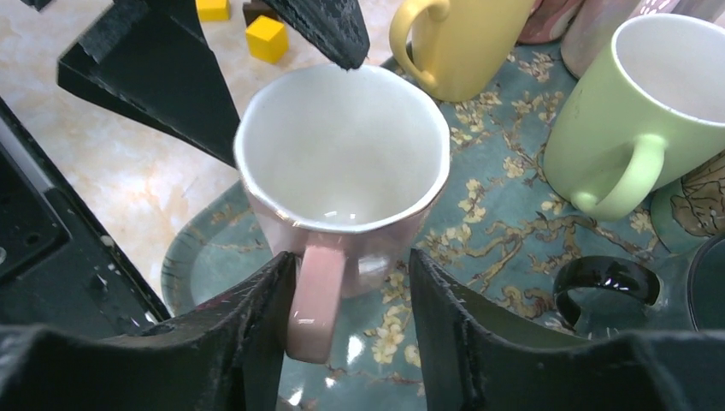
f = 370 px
If I wanted my jaws lined up with the yellow mug at x=462, y=44, how far would I slide sideways? Use m. right by 0.071
how far sideways is the tray at x=496, y=248 from the tool tip
Use m. right by 0.092
The pink mug at x=342, y=145: nearer than 0.03 m to the end effector's fingertips? no
How far ahead of your fingertips is the yellow mug at x=462, y=44, counting only the way the gripper faces? Use m. Leave out the unit. 0.160
